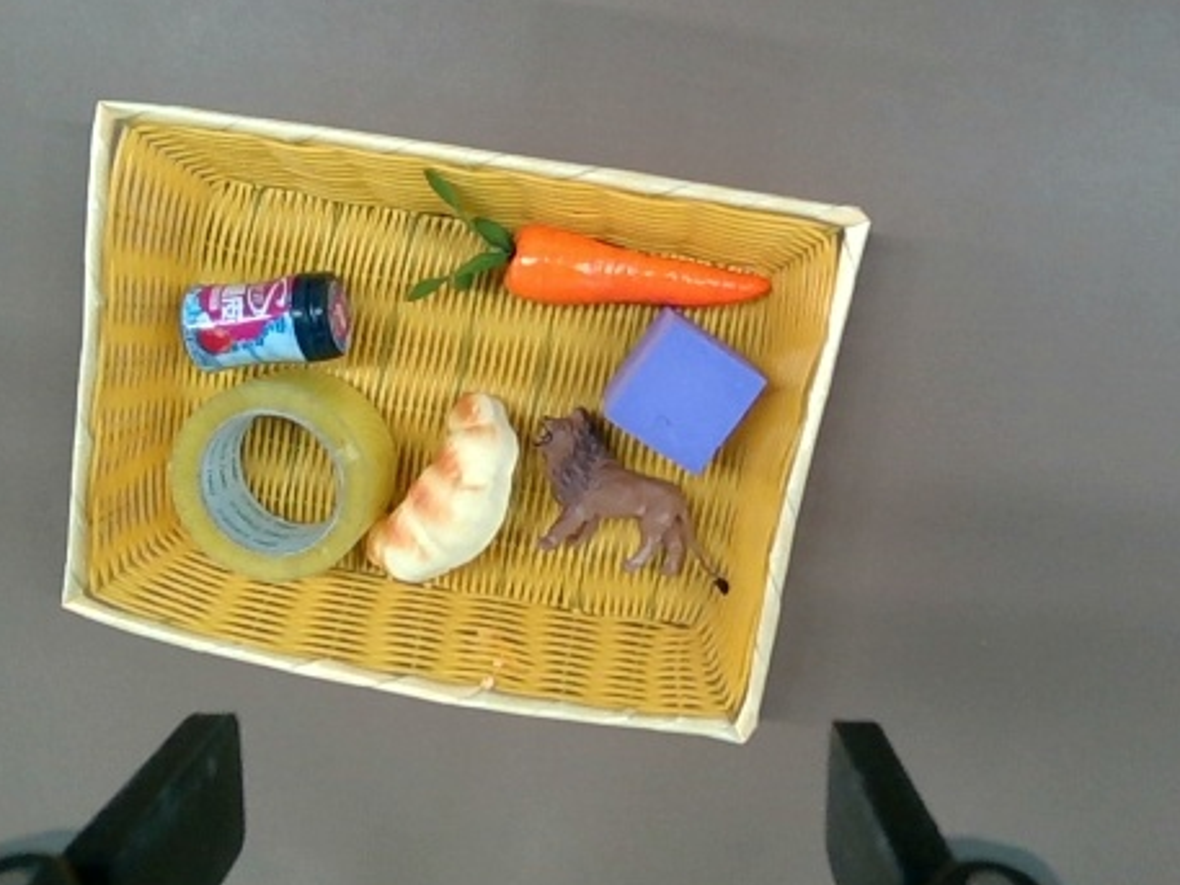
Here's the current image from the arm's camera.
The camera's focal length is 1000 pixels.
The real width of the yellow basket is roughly 38.3 centimeters.
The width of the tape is 11.9 centimeters.
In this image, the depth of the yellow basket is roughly 55.7 centimeters.
